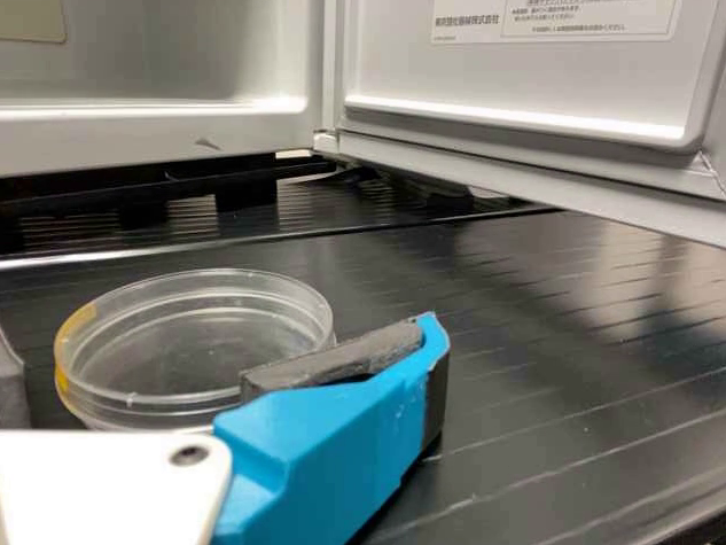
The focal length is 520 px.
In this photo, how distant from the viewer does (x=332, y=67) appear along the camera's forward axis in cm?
41.9

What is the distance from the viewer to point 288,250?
0.317m

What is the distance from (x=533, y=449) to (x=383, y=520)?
5.4cm

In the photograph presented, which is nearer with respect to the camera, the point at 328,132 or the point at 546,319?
the point at 546,319

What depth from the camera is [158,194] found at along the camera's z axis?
352 mm

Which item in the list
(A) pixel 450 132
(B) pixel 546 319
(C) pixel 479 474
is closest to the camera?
(C) pixel 479 474

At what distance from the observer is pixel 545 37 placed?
26.4 cm

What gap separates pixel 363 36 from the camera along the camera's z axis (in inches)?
15.14

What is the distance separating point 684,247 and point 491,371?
0.710 ft

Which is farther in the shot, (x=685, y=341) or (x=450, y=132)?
(x=450, y=132)

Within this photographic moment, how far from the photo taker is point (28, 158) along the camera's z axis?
11.55 inches

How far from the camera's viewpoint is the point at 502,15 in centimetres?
28.2

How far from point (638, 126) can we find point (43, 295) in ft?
0.952

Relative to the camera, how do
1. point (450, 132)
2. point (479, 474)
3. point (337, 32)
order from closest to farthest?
point (479, 474)
point (450, 132)
point (337, 32)

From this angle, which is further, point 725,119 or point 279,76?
point 279,76

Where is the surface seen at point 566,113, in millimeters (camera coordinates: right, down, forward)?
(103, -81, 264)

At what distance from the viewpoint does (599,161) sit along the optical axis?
0.831 feet

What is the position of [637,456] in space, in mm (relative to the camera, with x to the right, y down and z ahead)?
(82, 55, 156)

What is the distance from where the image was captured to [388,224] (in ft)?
1.232

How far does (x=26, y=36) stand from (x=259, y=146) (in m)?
0.293

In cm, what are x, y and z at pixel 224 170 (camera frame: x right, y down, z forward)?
(-10.9, -8.0, 40.4)

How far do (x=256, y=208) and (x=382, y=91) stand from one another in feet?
0.435

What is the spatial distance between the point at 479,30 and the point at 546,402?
217 mm
